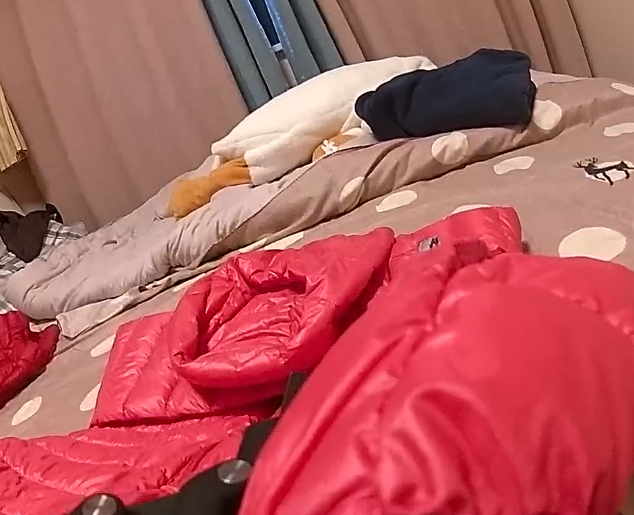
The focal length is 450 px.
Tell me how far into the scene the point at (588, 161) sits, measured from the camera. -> 0.516 metres
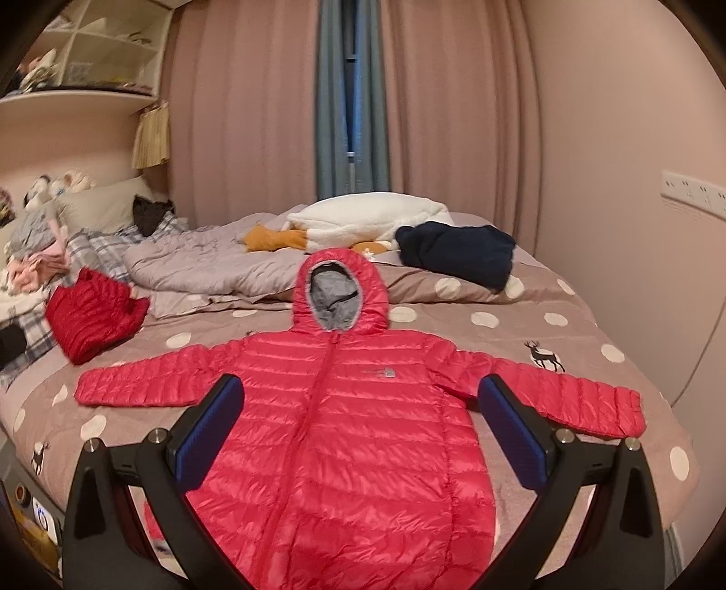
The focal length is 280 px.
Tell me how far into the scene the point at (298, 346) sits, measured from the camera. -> 0.507 metres
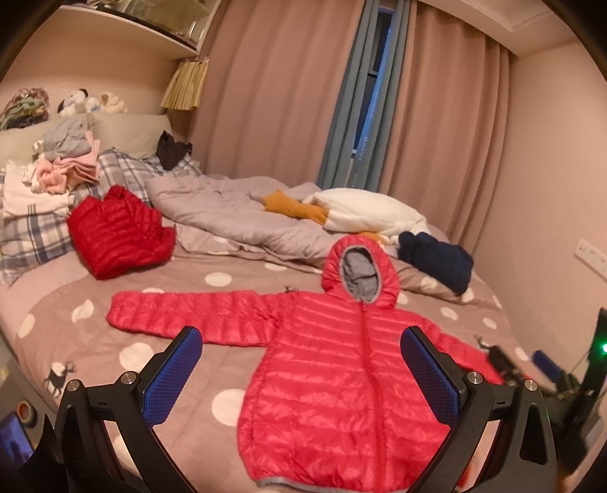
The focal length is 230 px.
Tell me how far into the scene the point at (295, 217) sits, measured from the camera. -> 0.958 metres
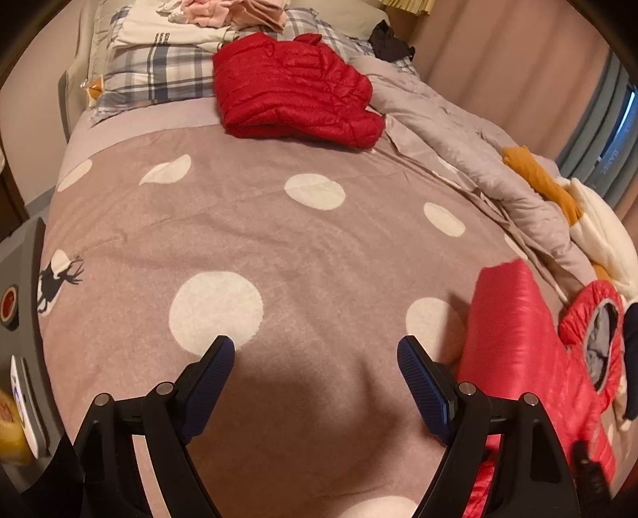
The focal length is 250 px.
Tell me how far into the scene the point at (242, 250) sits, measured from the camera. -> 0.197 metres
